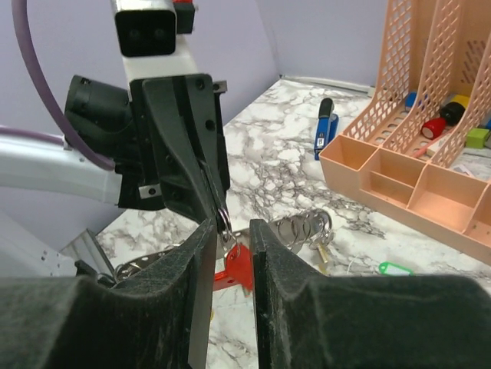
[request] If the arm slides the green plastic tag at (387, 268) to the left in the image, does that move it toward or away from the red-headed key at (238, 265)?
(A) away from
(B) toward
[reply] B
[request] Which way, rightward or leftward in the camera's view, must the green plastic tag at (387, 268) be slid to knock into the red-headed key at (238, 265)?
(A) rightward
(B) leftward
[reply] B
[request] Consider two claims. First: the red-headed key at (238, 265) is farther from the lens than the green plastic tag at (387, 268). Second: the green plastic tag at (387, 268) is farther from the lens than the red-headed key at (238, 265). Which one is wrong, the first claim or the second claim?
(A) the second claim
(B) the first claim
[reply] B
